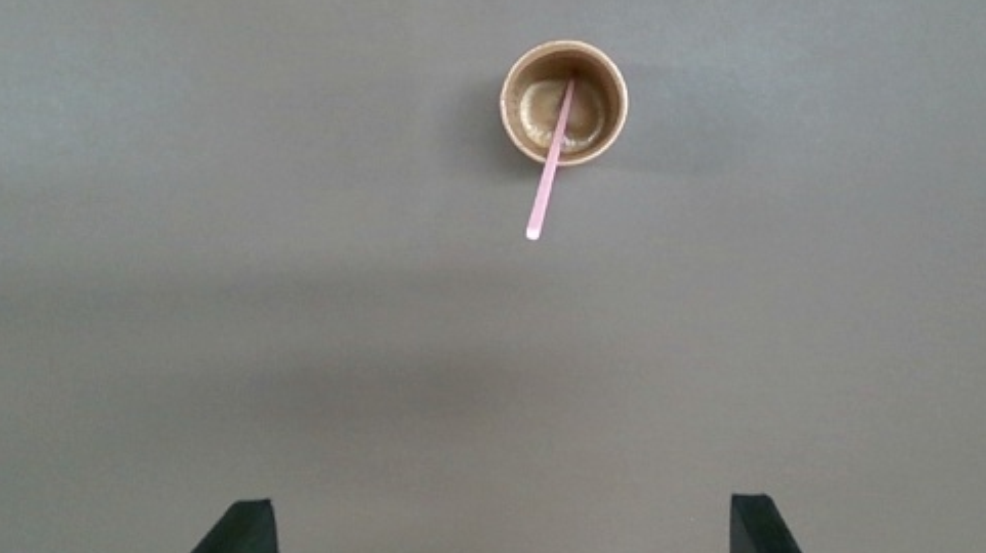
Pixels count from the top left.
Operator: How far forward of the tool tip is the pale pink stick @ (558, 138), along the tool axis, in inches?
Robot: 17.0
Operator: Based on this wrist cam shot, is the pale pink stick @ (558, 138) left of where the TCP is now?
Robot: No
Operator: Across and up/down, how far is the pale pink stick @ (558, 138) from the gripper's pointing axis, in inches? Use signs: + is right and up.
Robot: (0.7, 2.9)
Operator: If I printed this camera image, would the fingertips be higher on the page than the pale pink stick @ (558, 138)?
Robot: No
